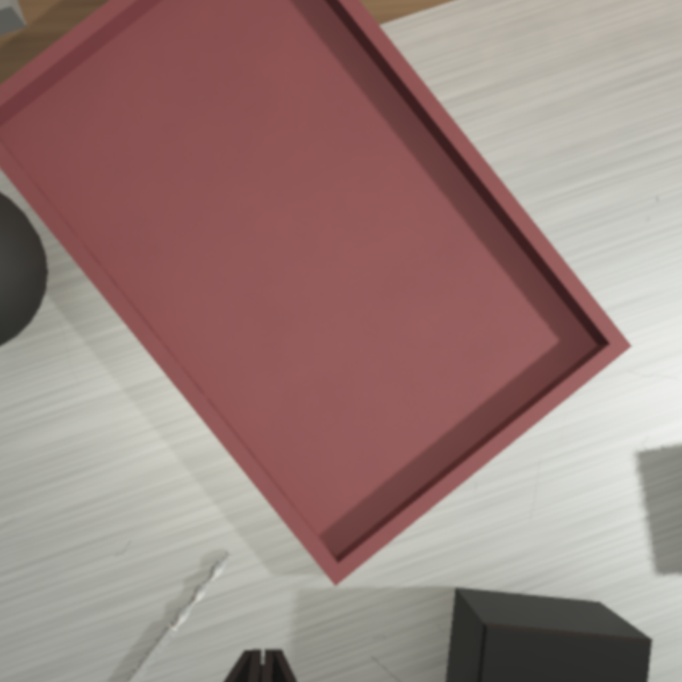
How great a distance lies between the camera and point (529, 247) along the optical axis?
0.175 m

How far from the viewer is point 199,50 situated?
175 millimetres

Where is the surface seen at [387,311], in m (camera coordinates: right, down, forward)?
(0.014, -0.009, 0.174)

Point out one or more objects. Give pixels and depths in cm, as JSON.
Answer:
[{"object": "tray", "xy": [297, 236], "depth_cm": 17.4}]

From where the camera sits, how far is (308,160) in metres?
0.175

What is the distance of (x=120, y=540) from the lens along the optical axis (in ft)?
0.543

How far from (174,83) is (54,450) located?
117 mm

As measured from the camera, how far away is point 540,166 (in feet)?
0.606

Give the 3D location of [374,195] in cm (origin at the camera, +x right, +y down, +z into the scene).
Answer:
(1.0, -4.4, 17.6)

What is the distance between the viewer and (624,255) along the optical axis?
0.185m

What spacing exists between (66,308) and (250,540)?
0.090 m

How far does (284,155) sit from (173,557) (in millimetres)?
126

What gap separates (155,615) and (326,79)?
17.0 centimetres

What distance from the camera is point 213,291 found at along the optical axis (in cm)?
17.0

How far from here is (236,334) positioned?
0.557 ft
